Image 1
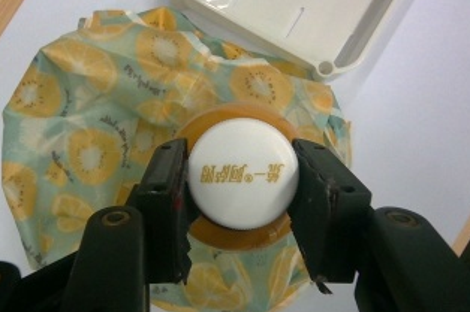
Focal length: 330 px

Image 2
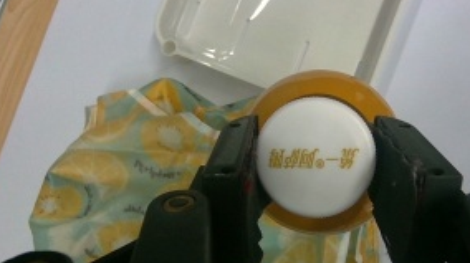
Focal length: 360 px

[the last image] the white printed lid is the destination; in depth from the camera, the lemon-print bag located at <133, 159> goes closer
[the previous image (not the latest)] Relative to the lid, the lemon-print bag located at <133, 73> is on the left in the image.
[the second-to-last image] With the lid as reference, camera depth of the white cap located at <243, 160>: closer.
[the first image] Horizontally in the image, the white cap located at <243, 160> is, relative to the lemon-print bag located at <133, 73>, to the right.
